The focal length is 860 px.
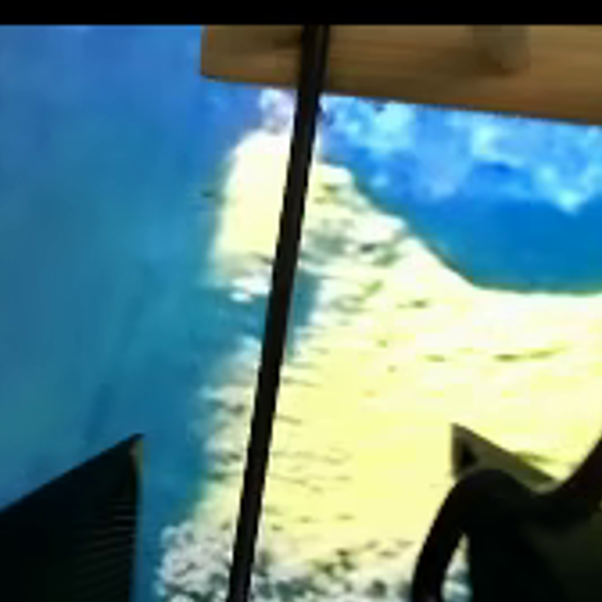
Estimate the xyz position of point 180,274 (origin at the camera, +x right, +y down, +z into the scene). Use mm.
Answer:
(-25, -6, 180)

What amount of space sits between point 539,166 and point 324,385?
5.9cm

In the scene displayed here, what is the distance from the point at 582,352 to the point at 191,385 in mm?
79

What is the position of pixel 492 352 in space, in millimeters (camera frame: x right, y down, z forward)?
(37, 10, 165)

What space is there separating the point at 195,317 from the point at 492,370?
0.202 ft

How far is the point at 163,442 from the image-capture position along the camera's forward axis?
0.611 feet

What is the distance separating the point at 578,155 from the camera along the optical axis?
155mm

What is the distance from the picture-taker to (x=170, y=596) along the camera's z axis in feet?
0.627

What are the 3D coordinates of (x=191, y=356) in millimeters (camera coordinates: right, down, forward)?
(-23, 12, 182)

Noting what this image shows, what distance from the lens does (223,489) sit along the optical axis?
18.4cm

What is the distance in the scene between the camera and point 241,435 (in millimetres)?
181

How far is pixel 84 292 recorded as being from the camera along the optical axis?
18.7 centimetres

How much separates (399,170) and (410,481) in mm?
62

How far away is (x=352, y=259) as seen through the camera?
0.558 ft

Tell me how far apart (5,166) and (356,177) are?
0.078 metres

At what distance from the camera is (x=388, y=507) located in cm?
17.5

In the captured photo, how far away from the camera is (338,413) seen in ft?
0.576

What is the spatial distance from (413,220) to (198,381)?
0.056m
